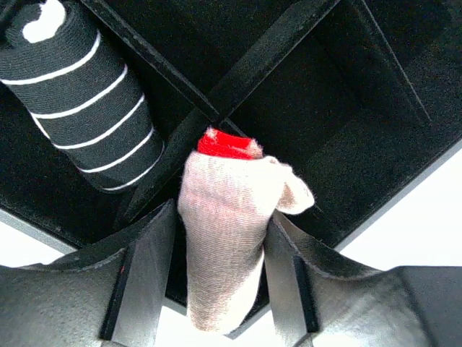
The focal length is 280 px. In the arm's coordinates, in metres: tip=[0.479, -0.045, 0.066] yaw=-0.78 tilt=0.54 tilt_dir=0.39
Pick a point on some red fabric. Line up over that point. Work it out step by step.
Red fabric: at (224, 144)
Going straight down, the gripper lands at: (218, 208)
Offset right in the picture: about 0.000 m
Offset up in the picture: about 0.039 m
Picture right, in the arm's axes = (cos(yaw), sin(yaw)) = (cos(-0.78), sin(-0.78)) = (0.711, -0.703)
Picture up, in the arm's axes = (-sin(yaw), cos(yaw)) = (0.703, 0.711)
Move = offset right * picture right + offset up * picture up = 0.000 * (0.711, -0.703) + 0.039 * (0.703, 0.711) = (0.027, 0.028) m
Goal = tip + move = (0.479, -0.045) + (0.027, 0.028) = (0.506, -0.017) m
Length of the move = sqrt(0.027^2 + 0.028^2) = 0.039 m
Already lined up (within 0.02 m)? 0.039 >= 0.02, so no
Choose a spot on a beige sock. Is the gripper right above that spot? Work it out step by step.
Beige sock: at (229, 196)
Going straight down, the gripper lands at: (218, 208)
Offset right in the picture: about -0.001 m
Offset up in the picture: about 0.021 m
Picture right, in the arm's axes = (cos(yaw), sin(yaw)) = (cos(-0.78), sin(-0.78)) = (0.711, -0.703)
Picture up, in the arm's axes = (-sin(yaw), cos(yaw)) = (0.703, 0.711)
Move = offset right * picture right + offset up * picture up = -0.001 * (0.711, -0.703) + 0.021 * (0.703, 0.711) = (0.014, 0.016) m
Goal = tip + move = (0.479, -0.045) + (0.014, 0.016) = (0.493, -0.029) m
Length of the move = sqrt(0.014^2 + 0.016^2) = 0.021 m
Lined up (within 0.02 m)? 0.021 >= 0.02, so no
